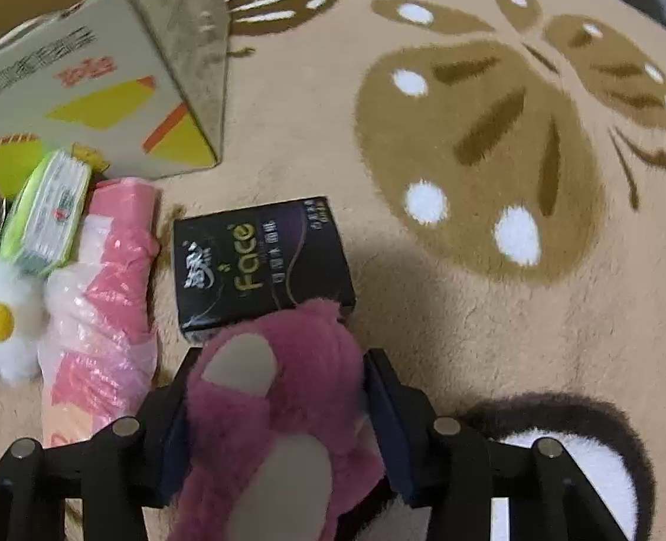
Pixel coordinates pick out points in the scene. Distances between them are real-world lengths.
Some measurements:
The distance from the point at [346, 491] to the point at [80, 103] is 16.9 cm.
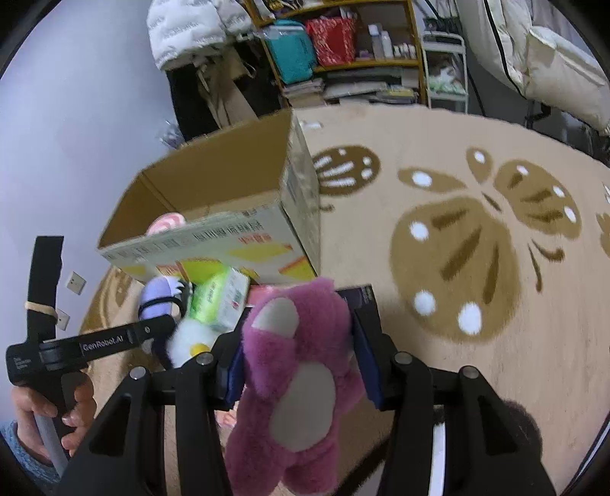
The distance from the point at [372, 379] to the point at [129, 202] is 33.5 cm.
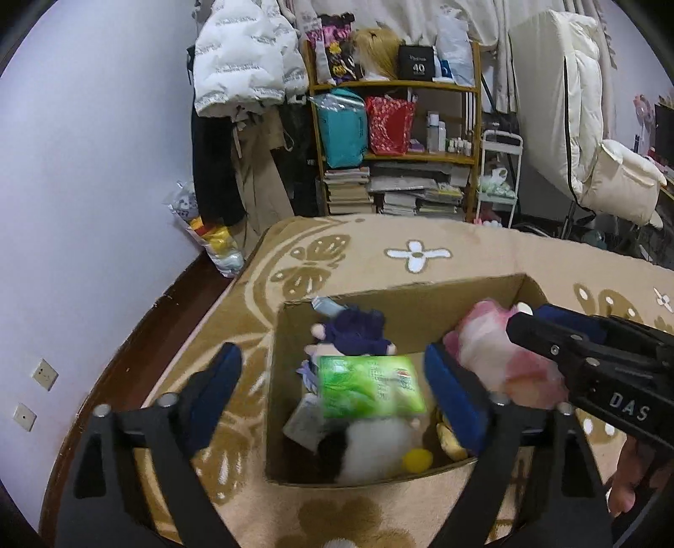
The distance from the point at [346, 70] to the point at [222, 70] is 50.6 cm.
